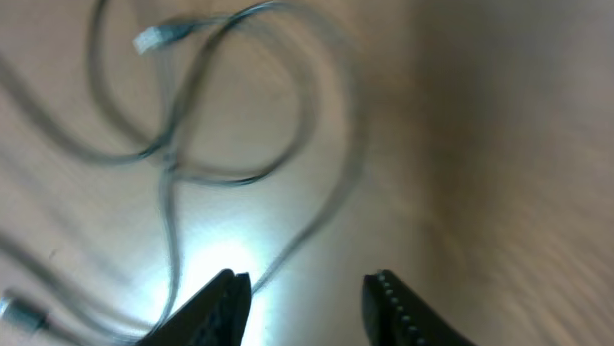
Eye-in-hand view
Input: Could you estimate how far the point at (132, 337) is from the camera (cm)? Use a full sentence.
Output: The distance from the camera to the point at (132, 337) is 25.9 cm.
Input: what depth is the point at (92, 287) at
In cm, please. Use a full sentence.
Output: The camera's distance to the point at (92, 287) comes out to 25.8 cm.
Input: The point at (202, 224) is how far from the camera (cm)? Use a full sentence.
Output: In this image, the depth of the point at (202, 224) is roughly 25.7 cm.
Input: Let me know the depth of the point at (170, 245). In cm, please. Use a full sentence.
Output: The z-distance from the camera to the point at (170, 245) is 25.7 cm.
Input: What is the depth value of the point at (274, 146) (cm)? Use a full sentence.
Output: The point at (274, 146) has a depth from the camera of 25.5 cm.
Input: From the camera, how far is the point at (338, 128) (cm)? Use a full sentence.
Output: In this image, the depth of the point at (338, 128) is roughly 25.6 cm.
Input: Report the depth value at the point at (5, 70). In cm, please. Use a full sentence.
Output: From where the picture was taken, the point at (5, 70) is about 25.4 cm away.
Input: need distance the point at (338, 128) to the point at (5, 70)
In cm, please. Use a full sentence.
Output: distance from the point at (338, 128) to the point at (5, 70) is roughly 26.6 cm
